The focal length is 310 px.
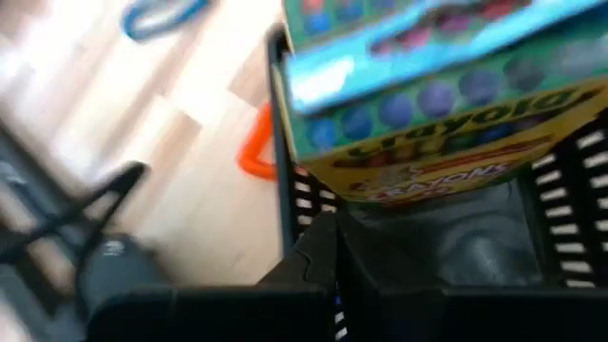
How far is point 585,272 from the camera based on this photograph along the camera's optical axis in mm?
120

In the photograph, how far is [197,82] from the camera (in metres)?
0.209

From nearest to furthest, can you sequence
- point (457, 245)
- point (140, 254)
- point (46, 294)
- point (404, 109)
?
1. point (404, 109)
2. point (457, 245)
3. point (140, 254)
4. point (46, 294)

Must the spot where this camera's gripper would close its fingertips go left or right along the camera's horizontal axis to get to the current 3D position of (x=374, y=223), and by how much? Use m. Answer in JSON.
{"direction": "right", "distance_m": 0.025}

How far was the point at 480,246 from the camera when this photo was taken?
142mm

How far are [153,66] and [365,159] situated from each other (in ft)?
0.683

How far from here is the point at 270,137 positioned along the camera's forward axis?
18.2 centimetres

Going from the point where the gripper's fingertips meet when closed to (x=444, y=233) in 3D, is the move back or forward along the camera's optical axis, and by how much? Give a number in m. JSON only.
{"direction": "forward", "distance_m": 0.038}

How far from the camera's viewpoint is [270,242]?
0.175m

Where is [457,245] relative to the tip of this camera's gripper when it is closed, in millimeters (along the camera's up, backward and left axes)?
(-15, -36, -62)

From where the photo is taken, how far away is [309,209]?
0.446 feet

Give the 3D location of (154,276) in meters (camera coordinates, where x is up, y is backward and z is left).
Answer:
(-0.058, -0.172, 0.085)

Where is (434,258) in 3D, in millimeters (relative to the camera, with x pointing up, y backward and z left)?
(-41, -147, -62)

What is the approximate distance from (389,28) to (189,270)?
0.178 m

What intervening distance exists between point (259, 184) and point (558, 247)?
5.79 inches

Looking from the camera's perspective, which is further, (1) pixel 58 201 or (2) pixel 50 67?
(2) pixel 50 67

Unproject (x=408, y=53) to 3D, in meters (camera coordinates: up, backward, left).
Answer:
(0.024, -0.061, -0.020)

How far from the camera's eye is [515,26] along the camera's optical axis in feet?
0.187

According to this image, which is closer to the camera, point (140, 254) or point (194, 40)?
point (140, 254)

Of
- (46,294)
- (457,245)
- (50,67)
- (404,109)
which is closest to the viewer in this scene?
(404,109)

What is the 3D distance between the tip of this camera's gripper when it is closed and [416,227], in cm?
6.2

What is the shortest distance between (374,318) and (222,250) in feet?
0.455

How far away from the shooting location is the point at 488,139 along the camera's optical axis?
81 millimetres

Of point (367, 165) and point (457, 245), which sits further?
point (457, 245)

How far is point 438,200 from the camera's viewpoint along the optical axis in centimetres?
15.1

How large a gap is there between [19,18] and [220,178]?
0.908 ft
